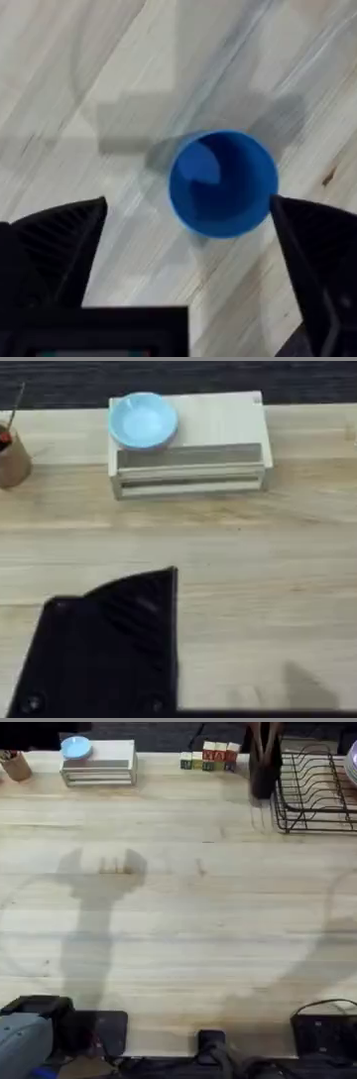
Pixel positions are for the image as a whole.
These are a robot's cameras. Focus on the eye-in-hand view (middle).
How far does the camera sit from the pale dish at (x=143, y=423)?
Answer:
22.0 in
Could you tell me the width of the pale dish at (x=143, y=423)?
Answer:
3.1 in
